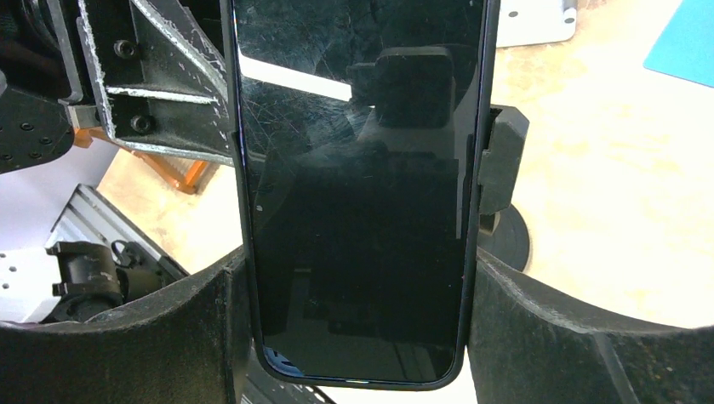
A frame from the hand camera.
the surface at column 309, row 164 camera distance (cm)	11
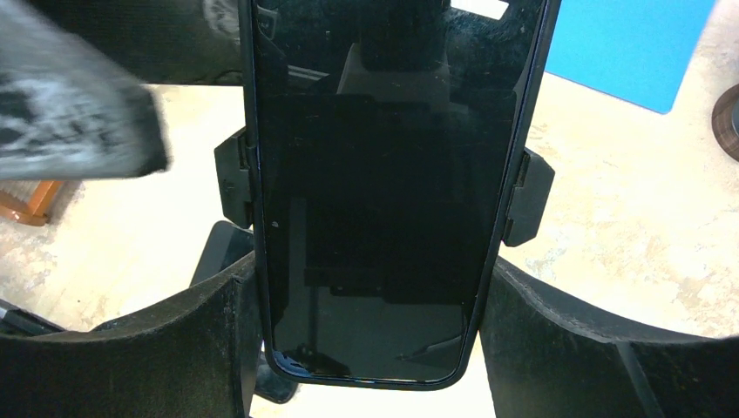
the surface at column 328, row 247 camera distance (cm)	11
